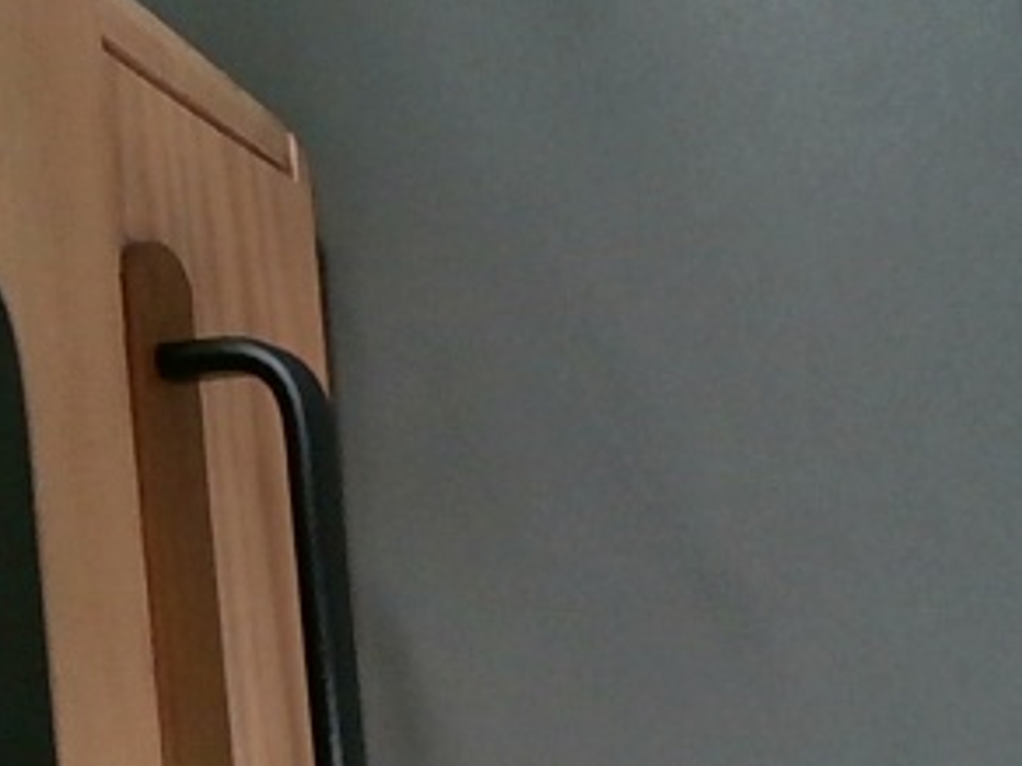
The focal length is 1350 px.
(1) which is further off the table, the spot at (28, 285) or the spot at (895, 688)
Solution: The spot at (28, 285)
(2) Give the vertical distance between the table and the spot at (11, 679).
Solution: 266 millimeters
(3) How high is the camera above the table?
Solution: 377 millimeters
